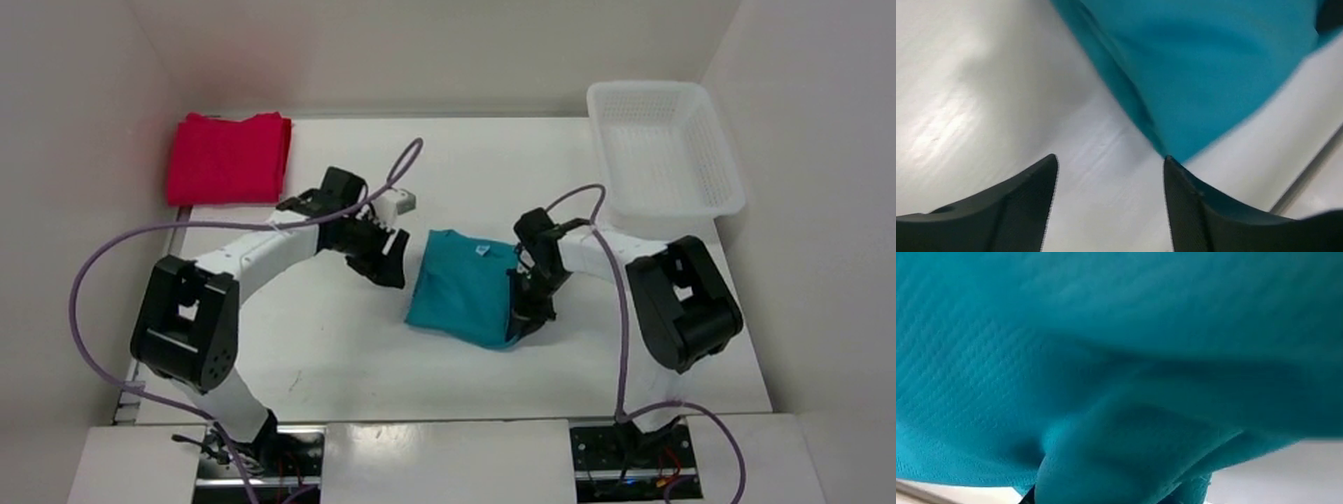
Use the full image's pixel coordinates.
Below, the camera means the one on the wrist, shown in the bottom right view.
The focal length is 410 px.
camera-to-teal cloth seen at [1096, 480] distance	0.09 metres
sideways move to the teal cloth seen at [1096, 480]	Right by 0.01 metres
